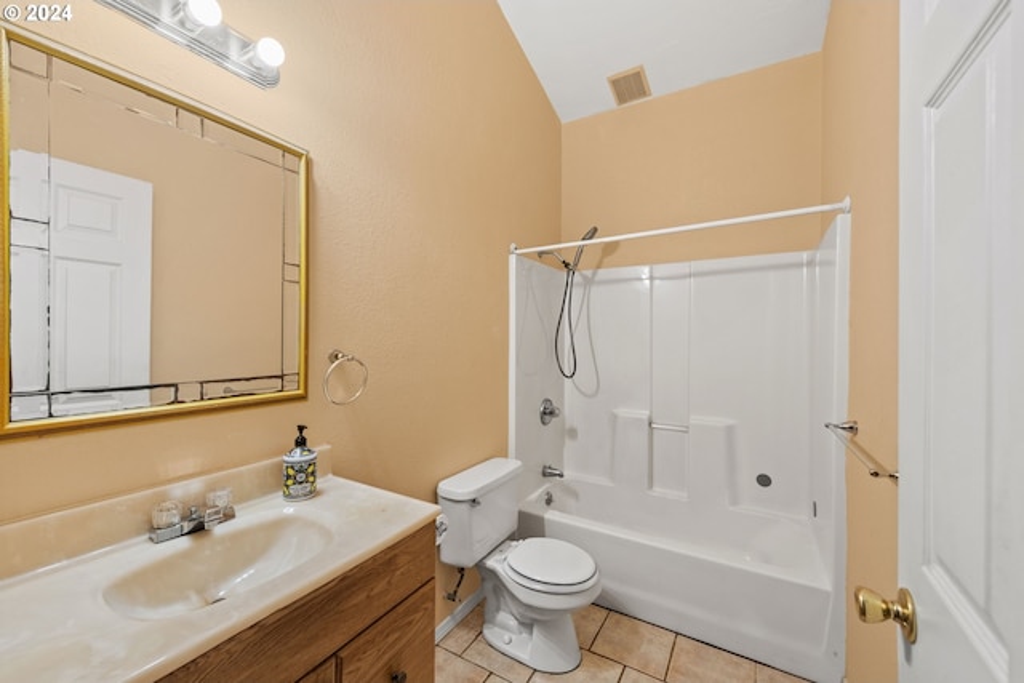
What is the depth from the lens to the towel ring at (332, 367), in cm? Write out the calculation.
Edge pixels: (342, 350), (342, 406)
True size across the line of sight ~ 18.2 cm
Size in the image = 406 - 350 = 56 px
Focal length ~ 400 px
Distance = focal length * true size / size in the image = 400 * 18.2 / 56 = 130.0 cm
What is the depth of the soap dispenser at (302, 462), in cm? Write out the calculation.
Edge pixels: (300, 424), (299, 500)
True size across the line of sight ~ 20.7 cm
Size in the image = sqrt((300 - 299)**2 + (500 - 424)**2) = 76 px
Distance = focal length * true size / size in the image = 400 * 20.7 / 76 = 108.9 cm
